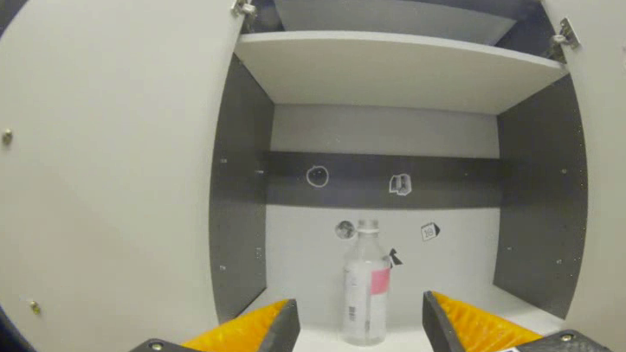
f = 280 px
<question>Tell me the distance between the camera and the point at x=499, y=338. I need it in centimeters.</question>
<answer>7.7 centimeters from the camera.</answer>
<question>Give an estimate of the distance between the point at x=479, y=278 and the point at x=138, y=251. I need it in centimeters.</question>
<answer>Just about 66.4 centimeters.</answer>
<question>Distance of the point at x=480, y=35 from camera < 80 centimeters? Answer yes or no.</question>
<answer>yes</answer>
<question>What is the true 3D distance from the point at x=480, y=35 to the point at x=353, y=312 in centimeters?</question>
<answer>Roughly 66.0 centimeters.</answer>
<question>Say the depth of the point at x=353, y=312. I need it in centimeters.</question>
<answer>I'd say 33.5 centimeters.</answer>
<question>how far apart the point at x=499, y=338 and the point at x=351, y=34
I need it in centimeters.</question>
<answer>It's about 38.6 centimeters.</answer>
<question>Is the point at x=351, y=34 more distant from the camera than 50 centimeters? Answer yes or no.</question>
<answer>no</answer>
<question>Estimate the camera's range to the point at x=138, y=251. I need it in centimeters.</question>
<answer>The depth is 18.8 centimeters.</answer>
